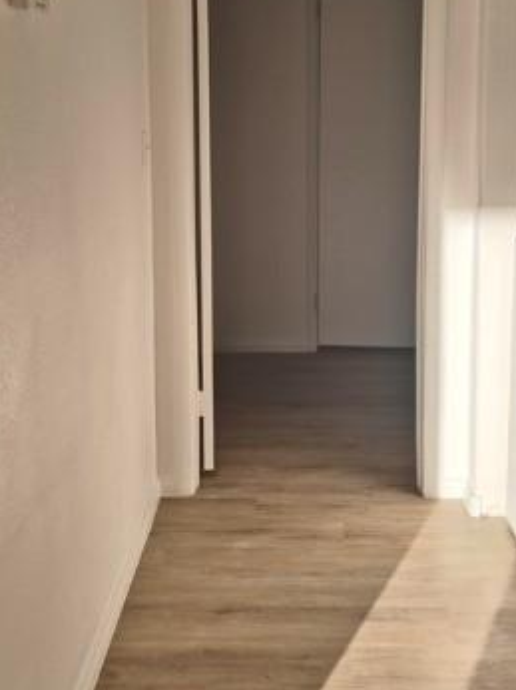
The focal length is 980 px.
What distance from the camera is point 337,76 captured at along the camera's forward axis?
5.15 meters

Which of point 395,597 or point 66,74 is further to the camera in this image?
point 395,597

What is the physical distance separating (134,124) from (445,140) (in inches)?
42.1

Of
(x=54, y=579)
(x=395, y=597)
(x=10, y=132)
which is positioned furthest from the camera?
(x=395, y=597)

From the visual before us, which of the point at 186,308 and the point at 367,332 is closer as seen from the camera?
the point at 186,308

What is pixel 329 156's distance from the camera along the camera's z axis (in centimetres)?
527

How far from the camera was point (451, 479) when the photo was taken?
3.62 m

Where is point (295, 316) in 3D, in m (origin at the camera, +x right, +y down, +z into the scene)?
(0.21, -0.17, 5.48)

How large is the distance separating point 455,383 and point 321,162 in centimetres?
213

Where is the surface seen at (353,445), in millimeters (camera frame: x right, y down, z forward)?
(400, 413, 4113)

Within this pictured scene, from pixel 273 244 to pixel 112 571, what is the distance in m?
2.91

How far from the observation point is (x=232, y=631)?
109 inches

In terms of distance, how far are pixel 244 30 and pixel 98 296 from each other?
119 inches

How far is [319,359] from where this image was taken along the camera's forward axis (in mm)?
5343

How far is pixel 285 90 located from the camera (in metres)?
5.18

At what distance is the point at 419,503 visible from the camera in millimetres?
3576

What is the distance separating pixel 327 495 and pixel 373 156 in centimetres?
228

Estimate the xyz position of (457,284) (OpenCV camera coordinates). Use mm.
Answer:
(703, -217, 3426)

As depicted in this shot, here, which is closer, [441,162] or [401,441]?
[441,162]

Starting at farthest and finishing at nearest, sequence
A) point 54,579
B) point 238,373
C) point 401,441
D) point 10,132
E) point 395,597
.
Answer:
point 238,373
point 401,441
point 395,597
point 54,579
point 10,132

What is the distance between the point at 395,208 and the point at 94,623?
3329 millimetres

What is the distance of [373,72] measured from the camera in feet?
16.8

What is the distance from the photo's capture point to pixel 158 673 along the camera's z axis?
259cm
